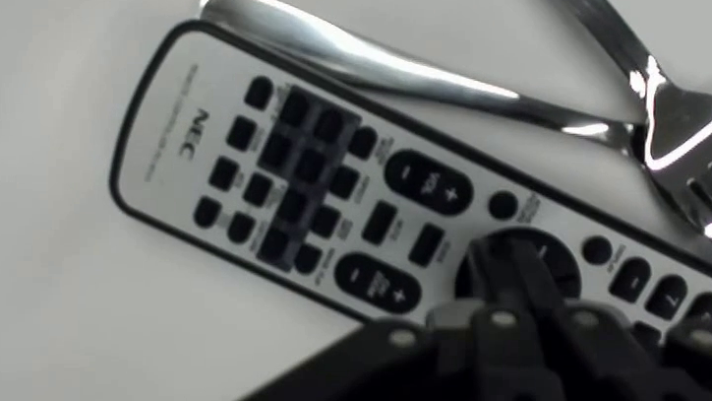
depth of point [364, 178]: 183 millimeters.
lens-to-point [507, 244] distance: 162 millimeters.
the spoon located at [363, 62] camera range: 186 millimeters.
